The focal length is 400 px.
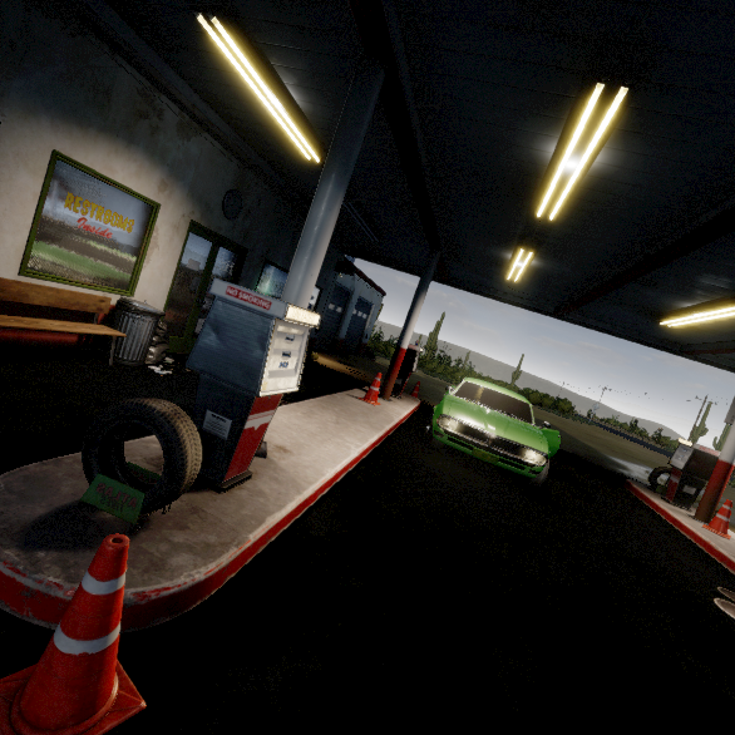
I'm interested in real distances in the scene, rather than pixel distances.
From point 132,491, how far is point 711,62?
15.6 feet

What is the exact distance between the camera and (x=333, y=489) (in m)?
4.33

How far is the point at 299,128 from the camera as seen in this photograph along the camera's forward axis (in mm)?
5806

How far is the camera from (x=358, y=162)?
6.61 meters

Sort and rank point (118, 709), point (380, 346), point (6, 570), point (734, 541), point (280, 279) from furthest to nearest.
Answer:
point (380, 346), point (280, 279), point (734, 541), point (6, 570), point (118, 709)

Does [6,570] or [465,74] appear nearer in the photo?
[6,570]

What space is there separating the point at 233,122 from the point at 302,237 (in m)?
4.43

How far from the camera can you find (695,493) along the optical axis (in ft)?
30.5

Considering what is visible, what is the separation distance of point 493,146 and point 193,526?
16.4 feet

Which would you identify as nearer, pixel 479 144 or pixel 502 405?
pixel 479 144

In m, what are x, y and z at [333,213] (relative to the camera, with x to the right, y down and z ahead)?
(-0.33, -1.47, 3.80)

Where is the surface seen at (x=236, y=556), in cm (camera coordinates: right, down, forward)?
(-81, 116, 250)

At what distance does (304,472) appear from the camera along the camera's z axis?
4005 millimetres

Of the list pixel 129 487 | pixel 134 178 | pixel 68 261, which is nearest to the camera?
pixel 129 487

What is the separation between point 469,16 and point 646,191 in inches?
117

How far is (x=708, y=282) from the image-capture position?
6642 millimetres

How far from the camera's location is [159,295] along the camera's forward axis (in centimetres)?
709

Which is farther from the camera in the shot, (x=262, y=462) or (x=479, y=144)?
(x=479, y=144)

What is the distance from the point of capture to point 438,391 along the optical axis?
20077mm

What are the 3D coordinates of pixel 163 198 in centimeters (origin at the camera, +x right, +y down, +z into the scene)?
(-331, -275, 643)

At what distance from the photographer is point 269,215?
9278 millimetres

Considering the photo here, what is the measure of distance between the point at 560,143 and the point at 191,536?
16.4 ft

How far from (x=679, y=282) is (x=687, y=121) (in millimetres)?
4655
